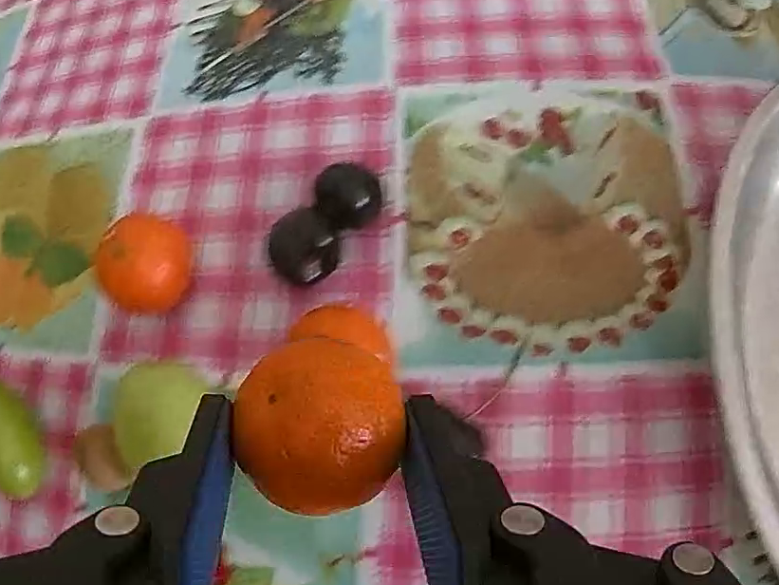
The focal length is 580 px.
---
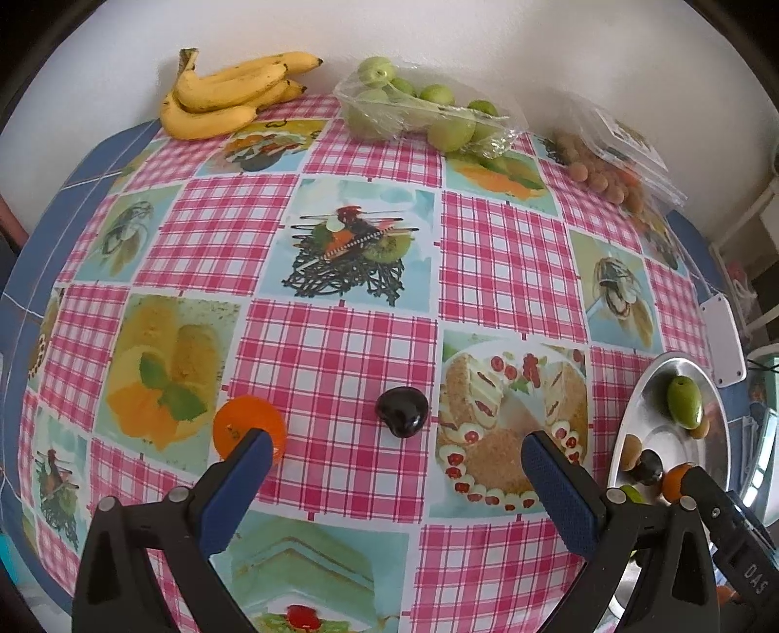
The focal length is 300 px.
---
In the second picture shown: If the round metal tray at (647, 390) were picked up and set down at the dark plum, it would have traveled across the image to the left.
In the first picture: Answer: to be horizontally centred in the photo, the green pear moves right.
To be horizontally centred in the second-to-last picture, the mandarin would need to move right.
